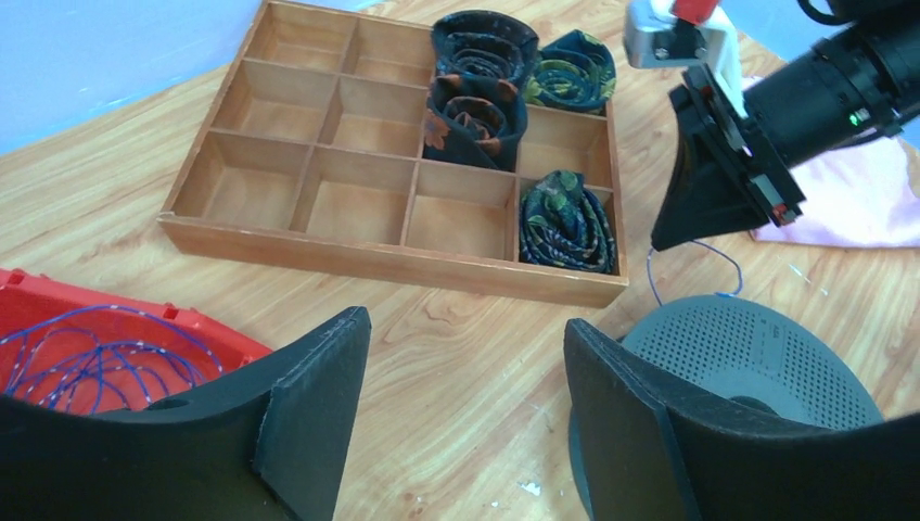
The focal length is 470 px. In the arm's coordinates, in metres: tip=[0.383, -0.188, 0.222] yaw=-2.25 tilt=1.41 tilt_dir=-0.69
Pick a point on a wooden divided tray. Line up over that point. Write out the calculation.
Wooden divided tray: at (308, 190)
Going straight down, the gripper lands at: (437, 444)
Offset right in the image ≈ -0.116 m
Offset up in the image ≈ 0.182 m
Image right, in the arm's axes = (cos(yaw), sin(yaw)) = (cos(-2.25), sin(-2.25)) = (-0.628, -0.778)
Image up, in the arm's axes = (-sin(yaw), cos(yaw)) = (0.778, -0.628)
Move = offset right × image right + offset up × image up = -0.116 × (-0.628, -0.778) + 0.182 × (0.778, -0.628) = (0.214, -0.024) m
Target = tip + move = (0.383, -0.188) + (0.214, -0.024) = (0.597, -0.212) m
Distance to move = √(0.214² + (-0.024)²) = 0.215 m
Lined up before moving (within 0.02 m)? 0.215 ≥ 0.02, so no
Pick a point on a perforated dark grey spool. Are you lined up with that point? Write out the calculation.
Perforated dark grey spool: at (719, 341)
Going straight down, the gripper lands at: (437, 444)
Offset right in the image ≈ 0.188 m
Offset up in the image ≈ 0.063 m
Image right, in the arm's axes = (cos(yaw), sin(yaw)) = (cos(-2.25), sin(-2.25)) = (-0.628, -0.778)
Image up, in the arm's axes = (-sin(yaw), cos(yaw)) = (0.778, -0.628)
Move = offset right × image right + offset up × image up = 0.188 × (-0.628, -0.778) + 0.063 × (0.778, -0.628) = (-0.069, -0.186) m
Target = tip + move = (0.383, -0.188) + (-0.069, -0.186) = (0.314, -0.374) m
Distance to move = √((-0.069)² + (-0.186)²) = 0.198 m
Lined up (within 0.02 m)? 0.198 ≥ 0.02, so no
